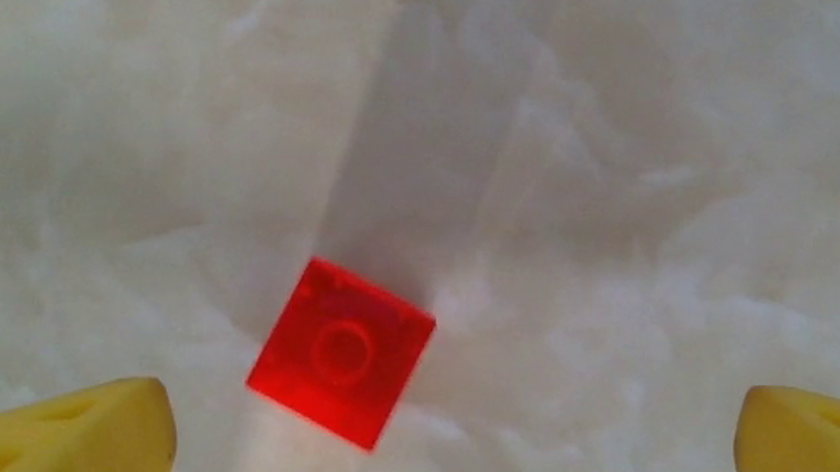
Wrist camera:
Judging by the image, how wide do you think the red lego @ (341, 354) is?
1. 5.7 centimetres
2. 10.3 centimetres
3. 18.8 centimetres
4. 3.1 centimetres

4

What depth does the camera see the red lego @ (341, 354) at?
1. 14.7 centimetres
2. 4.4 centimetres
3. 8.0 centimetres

1

